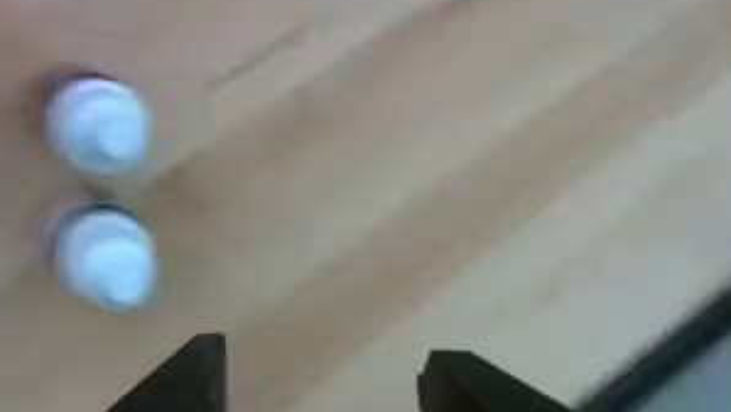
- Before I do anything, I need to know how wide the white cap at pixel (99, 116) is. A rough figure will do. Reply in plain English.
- The width across the white cap at pixel (99, 116) works out to 2 centimeters.
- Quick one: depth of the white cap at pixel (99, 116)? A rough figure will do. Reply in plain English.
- In this image, the depth of the white cap at pixel (99, 116) is roughly 14 centimeters.
